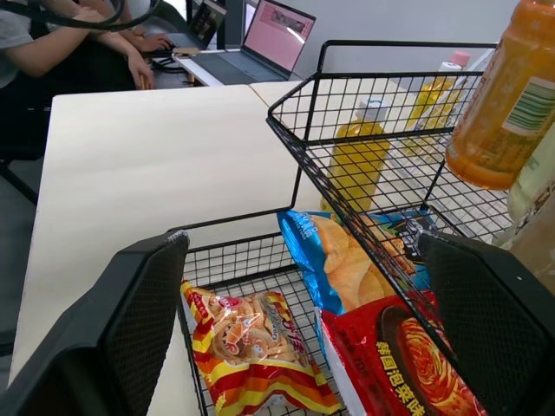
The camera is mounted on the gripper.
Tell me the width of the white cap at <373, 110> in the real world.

Approximately 31 millimetres

